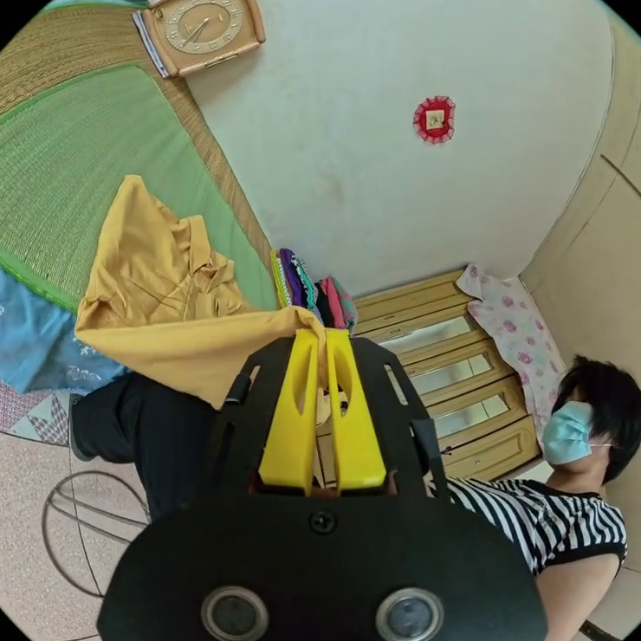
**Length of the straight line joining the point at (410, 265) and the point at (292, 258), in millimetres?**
approx. 1093mm

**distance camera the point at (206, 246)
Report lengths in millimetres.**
approx. 596mm

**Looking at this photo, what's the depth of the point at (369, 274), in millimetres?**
approx. 1984mm

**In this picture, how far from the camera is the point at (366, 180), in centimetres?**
approx. 121cm

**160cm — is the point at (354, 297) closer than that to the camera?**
no

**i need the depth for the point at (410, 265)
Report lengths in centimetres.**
approx. 198cm

